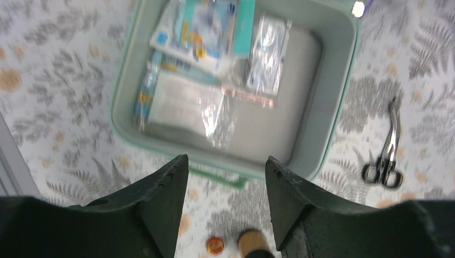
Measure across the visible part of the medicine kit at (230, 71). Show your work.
True span: about 25.5 cm
Edges: (124, 48), (343, 97)
Span in the image = sqrt((343 - 124)^2 + (97 - 48)^2) = 224 px
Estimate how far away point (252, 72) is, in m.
0.318
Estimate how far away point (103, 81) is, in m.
0.326
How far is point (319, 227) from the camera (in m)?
0.060
